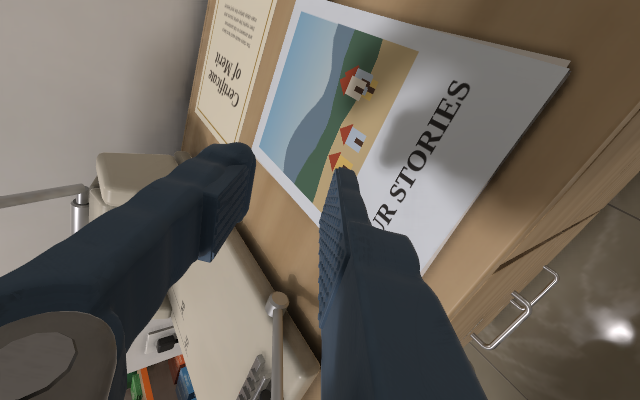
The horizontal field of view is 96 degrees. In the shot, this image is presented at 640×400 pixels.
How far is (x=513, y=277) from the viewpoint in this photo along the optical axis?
0.27 meters

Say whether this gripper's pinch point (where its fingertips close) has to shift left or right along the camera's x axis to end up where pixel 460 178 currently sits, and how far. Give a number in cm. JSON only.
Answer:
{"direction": "right", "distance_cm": 6.9}

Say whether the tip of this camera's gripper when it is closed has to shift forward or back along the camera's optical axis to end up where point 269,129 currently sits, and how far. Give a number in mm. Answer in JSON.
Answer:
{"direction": "forward", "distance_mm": 134}

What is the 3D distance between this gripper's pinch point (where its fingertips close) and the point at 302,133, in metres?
0.11

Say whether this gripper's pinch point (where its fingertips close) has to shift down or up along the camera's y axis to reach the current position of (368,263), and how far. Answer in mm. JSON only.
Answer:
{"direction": "down", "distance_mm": 19}

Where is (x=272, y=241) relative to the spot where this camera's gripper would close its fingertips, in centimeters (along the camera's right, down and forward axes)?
(-5.0, 4.3, 14.0)

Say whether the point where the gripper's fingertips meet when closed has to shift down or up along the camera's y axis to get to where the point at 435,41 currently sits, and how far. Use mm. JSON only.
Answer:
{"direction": "up", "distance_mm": 83}

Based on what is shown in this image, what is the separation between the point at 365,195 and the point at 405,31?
0.331ft

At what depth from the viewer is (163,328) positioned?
0.75m

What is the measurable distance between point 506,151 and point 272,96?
0.21 m

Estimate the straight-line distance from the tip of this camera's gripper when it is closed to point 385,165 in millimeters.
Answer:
57

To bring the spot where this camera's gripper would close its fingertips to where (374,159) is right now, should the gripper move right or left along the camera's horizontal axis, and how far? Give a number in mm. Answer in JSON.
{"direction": "right", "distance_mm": 33}

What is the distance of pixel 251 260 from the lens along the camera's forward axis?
29.4 centimetres

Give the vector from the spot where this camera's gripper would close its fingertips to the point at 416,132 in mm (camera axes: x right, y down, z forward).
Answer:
(53, -36, 22)

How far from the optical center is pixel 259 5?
0.957 feet

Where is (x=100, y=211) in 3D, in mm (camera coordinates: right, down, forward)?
(-253, 13, 334)

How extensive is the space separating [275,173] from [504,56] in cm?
19.3

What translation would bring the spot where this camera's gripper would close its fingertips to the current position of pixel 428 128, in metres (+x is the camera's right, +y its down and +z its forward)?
(0.057, -0.037, 0.016)

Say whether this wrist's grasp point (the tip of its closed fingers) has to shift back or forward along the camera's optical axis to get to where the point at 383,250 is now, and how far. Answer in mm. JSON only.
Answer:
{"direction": "back", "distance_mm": 65}

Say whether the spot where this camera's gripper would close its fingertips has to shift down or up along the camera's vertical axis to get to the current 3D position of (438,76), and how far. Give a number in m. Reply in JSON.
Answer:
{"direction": "up", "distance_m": 0.064}
